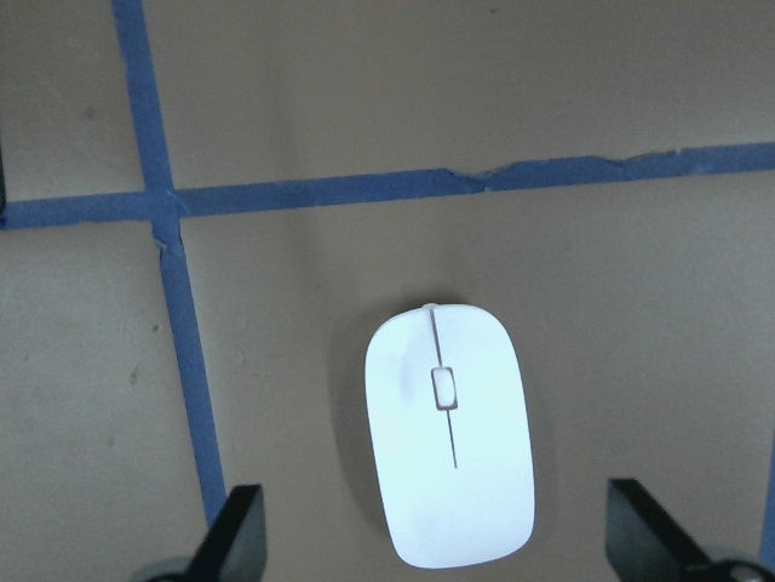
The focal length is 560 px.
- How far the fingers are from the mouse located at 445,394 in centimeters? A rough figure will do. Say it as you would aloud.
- Four centimetres
